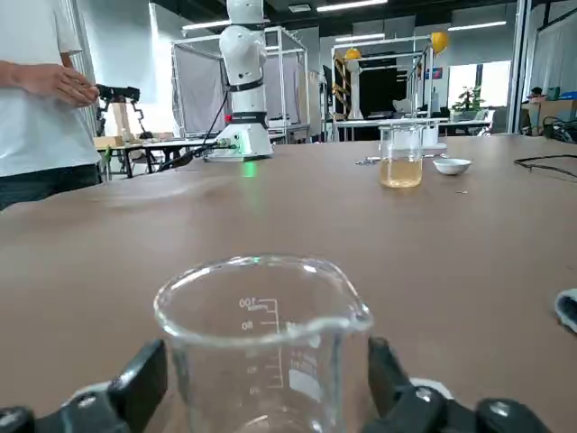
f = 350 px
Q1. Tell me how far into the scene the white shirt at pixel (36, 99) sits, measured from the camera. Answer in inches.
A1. 36.3

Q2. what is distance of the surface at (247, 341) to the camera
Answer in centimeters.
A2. 13.0

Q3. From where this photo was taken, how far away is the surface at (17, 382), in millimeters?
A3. 178

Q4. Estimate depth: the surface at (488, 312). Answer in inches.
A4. 8.5

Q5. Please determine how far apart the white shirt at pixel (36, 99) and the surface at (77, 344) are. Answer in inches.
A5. 38.6

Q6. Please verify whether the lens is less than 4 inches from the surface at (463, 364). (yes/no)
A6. no

